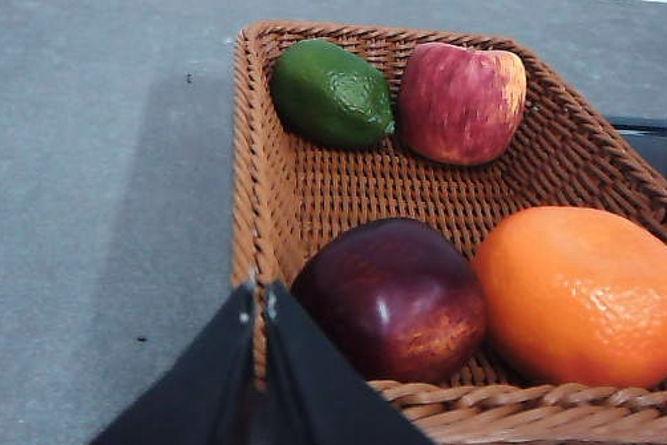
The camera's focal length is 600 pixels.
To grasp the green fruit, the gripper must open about 2.2 inches.
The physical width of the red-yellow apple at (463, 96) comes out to 2.6 inches.
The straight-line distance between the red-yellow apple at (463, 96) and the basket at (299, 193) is 4.1 inches.
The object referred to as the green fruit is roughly 3.1 inches long.
